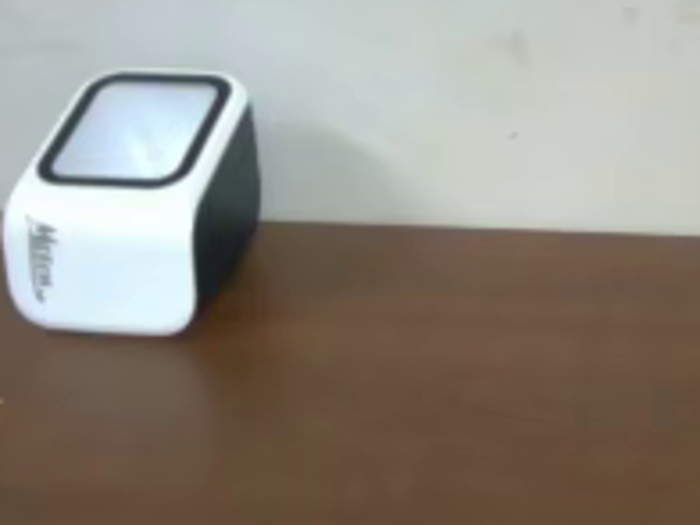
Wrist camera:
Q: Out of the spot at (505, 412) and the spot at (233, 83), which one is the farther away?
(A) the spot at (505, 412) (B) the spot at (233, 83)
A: (B)
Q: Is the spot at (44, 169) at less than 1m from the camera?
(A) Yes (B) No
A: (A)
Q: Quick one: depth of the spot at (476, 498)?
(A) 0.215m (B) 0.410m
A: (B)
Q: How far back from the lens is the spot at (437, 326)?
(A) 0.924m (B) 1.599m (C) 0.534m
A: (C)
